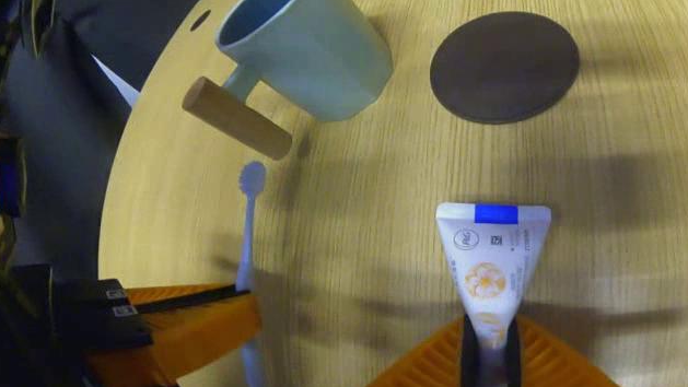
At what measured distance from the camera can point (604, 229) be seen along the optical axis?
0.118 metres

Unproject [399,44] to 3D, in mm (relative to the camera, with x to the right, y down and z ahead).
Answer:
(31, -115, 221)

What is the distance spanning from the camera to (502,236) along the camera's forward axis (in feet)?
0.402

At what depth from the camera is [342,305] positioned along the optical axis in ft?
0.614

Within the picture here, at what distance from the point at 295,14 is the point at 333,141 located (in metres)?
0.097

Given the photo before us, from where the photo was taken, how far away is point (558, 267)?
0.126 metres

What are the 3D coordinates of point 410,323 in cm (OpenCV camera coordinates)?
(2.8, 7.2, 16.1)

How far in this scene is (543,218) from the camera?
12.0 centimetres

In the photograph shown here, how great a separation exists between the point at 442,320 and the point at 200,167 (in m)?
0.268

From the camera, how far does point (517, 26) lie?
0.170 m

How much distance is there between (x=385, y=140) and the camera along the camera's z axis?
20.0 centimetres

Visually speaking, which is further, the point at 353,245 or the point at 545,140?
the point at 353,245

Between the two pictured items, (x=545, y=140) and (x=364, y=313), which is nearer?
(x=545, y=140)

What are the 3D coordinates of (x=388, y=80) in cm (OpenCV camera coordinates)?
(2.5, -8.1, 21.4)

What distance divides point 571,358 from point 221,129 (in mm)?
196

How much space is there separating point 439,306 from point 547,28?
185 mm

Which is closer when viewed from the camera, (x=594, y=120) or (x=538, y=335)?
(x=538, y=335)

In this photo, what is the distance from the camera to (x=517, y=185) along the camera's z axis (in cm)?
14.7

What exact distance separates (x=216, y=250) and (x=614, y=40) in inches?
12.63

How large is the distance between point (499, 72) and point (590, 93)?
0.173 ft

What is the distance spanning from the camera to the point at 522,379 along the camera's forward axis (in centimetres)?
8.4

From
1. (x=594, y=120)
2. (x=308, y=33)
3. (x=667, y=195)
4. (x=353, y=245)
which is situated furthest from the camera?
(x=353, y=245)

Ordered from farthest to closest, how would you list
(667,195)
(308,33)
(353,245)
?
1. (353,245)
2. (308,33)
3. (667,195)
